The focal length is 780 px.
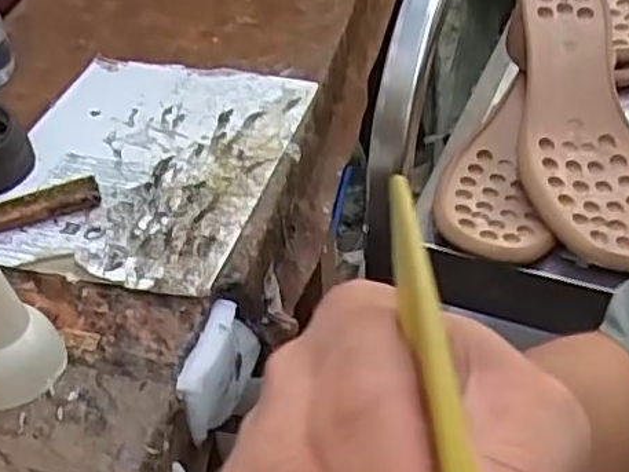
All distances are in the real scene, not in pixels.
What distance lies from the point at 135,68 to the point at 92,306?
1.067ft

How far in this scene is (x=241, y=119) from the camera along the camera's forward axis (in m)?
0.713

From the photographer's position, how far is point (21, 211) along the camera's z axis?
1.982ft

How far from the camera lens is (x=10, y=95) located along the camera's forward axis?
775 mm

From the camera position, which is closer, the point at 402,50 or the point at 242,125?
the point at 402,50

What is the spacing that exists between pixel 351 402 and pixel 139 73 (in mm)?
700

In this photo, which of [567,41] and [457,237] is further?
[567,41]

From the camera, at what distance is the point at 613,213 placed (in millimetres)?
527

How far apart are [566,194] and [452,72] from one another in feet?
3.413

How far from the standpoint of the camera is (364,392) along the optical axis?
0.136 m

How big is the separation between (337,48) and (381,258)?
12.49 inches

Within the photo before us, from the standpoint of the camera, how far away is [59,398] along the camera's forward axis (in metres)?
0.495

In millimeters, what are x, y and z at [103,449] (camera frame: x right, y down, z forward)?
(-128, 130, 464)

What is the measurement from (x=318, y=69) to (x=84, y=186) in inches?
10.88

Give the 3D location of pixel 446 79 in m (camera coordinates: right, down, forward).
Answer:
(0.251, -0.297, 1.512)

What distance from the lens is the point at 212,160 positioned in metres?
0.668

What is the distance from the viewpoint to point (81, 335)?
53.5cm

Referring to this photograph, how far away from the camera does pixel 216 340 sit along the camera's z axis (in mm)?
533

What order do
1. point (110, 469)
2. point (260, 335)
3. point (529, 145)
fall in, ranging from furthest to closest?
point (260, 335) → point (529, 145) → point (110, 469)

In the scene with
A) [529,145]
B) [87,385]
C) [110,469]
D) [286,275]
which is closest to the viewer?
[110,469]

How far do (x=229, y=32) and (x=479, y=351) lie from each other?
72.6 centimetres

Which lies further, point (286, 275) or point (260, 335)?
point (286, 275)

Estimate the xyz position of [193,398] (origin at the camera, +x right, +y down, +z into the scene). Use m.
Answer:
(-0.082, 0.110, 0.521)
